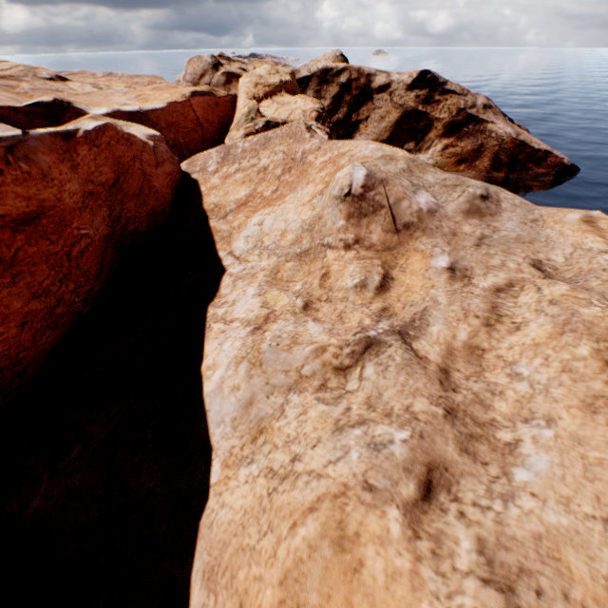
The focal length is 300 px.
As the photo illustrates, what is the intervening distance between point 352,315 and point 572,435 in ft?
21.3

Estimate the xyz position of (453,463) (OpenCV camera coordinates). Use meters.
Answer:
(3.48, 3.70, 7.07)

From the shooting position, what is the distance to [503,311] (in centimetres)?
1018

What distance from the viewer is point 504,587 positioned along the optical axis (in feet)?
17.4

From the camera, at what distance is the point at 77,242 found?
39.1 feet

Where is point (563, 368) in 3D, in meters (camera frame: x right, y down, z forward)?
(7.04, 1.74, 8.23)

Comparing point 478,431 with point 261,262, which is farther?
point 261,262

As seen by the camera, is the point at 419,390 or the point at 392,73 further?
the point at 392,73

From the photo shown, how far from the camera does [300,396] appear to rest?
9180 millimetres

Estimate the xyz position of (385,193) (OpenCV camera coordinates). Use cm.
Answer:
(341, -464, 1276)

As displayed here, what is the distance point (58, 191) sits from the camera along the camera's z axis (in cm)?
1054

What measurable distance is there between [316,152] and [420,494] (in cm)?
1717

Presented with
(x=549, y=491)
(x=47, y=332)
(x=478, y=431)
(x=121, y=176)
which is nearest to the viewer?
(x=549, y=491)

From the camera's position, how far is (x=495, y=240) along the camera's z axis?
12.1 metres

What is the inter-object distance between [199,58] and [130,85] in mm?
15165

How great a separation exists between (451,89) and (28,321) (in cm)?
4603

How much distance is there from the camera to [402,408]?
8.08m

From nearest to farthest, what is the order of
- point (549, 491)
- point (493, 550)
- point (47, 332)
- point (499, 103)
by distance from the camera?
point (493, 550) < point (549, 491) < point (47, 332) < point (499, 103)

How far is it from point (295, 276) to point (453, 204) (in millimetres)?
7450

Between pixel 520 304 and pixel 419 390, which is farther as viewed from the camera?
pixel 520 304

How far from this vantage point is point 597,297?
30.5 feet

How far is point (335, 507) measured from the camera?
650 centimetres

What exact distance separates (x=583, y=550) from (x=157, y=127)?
33.9 m
